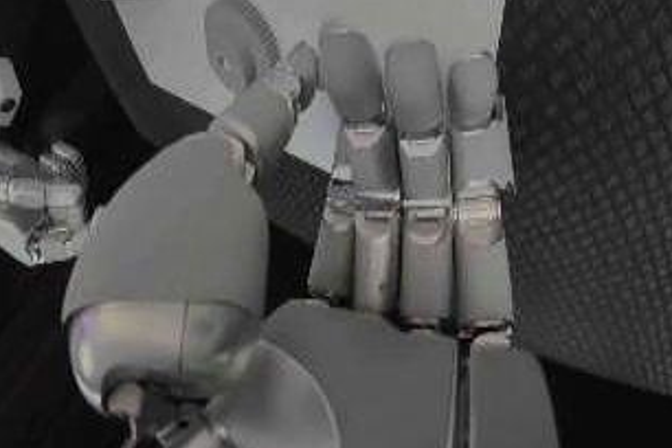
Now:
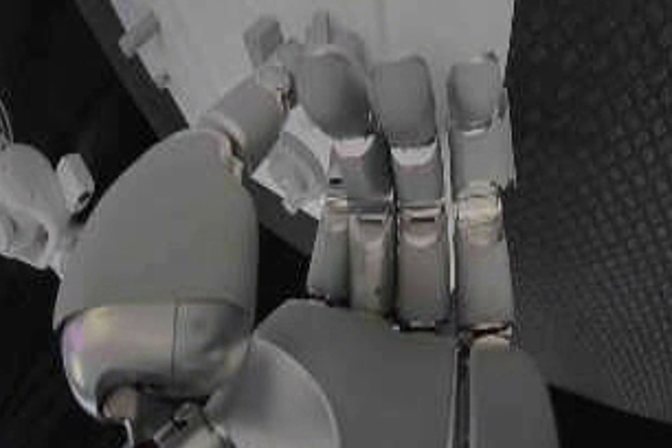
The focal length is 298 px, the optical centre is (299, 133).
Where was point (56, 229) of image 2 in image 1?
out of view
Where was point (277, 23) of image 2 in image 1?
out of view
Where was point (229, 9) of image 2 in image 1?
out of view
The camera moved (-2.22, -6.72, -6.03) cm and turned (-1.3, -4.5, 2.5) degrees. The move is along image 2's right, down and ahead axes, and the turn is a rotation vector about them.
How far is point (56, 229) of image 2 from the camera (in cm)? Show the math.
In image 1: out of view, so can't triangulate
Estimated depth: about 25.8 cm
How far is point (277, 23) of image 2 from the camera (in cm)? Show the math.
In image 1: out of view, so can't triangulate
Estimated depth: about 14.8 cm
